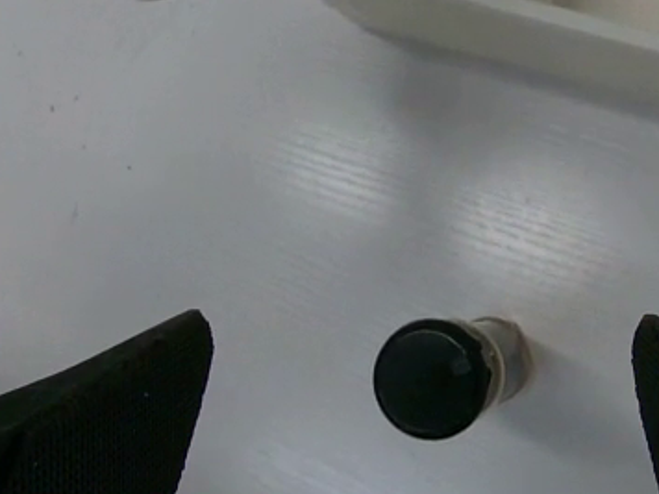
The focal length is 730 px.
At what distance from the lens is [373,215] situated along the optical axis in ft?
1.217

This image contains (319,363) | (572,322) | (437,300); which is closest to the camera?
(572,322)

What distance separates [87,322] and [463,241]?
22.5 cm

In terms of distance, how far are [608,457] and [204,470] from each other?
0.688 feet

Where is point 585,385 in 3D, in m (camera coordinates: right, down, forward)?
(0.117, 0.064, 0.320)

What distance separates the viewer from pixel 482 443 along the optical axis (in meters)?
0.338

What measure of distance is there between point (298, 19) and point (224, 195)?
0.103m

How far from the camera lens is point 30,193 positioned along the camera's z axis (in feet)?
1.530

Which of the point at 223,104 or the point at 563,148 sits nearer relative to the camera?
the point at 563,148

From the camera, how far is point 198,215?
1.361 ft

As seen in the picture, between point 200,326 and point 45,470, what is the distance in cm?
5.8

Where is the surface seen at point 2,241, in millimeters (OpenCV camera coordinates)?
(-194, -4, 472)

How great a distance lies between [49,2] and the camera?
0.474 metres

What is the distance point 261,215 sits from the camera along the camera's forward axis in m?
0.398

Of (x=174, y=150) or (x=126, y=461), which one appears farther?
(x=174, y=150)

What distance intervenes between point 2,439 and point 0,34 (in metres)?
0.458

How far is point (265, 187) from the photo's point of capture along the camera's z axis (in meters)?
0.399

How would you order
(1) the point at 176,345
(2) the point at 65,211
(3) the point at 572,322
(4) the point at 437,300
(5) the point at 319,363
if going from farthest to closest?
(2) the point at 65,211 > (5) the point at 319,363 > (4) the point at 437,300 > (3) the point at 572,322 > (1) the point at 176,345

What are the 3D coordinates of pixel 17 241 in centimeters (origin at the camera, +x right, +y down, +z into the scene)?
(-18.4, -0.4, 46.7)

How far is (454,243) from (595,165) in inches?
3.03

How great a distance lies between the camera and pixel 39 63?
0.472 metres

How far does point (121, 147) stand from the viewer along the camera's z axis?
1.447 feet
